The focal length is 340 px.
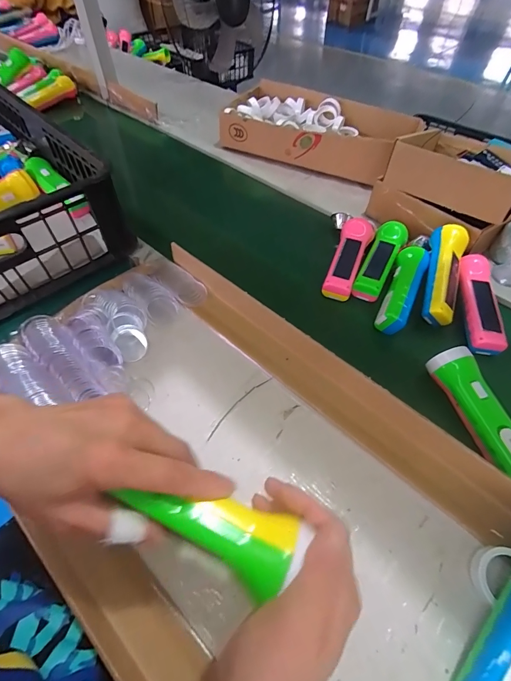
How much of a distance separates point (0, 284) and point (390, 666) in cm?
59.0

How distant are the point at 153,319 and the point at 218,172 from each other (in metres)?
0.460

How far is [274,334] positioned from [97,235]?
356 millimetres

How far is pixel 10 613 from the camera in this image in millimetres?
287

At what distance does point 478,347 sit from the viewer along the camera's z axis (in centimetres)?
45.2

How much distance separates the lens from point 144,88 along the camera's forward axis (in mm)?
1007

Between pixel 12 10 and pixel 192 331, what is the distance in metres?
1.762

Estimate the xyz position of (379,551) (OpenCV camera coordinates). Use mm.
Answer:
(119, 202, 321)

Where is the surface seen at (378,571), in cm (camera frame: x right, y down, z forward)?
(11.4, 21.5, 31.2)

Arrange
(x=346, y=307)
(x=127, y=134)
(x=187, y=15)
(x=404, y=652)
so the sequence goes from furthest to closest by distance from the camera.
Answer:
(x=187, y=15) > (x=127, y=134) > (x=346, y=307) > (x=404, y=652)

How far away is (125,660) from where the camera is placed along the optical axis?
0.266 metres

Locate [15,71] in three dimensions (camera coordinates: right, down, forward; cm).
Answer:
(-64.5, -72.4, 90.1)

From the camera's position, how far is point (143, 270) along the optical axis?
20.24 inches

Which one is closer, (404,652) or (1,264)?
(404,652)

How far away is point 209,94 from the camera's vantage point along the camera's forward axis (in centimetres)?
98.8

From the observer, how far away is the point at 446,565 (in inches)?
12.34

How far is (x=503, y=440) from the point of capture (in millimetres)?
361

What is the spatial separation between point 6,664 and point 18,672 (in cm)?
1.2

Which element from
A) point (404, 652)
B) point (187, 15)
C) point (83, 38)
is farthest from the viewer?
point (83, 38)

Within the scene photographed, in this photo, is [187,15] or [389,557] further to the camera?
[187,15]

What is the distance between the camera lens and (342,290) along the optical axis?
1.655 ft

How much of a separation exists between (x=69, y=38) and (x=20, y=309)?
1.294 m
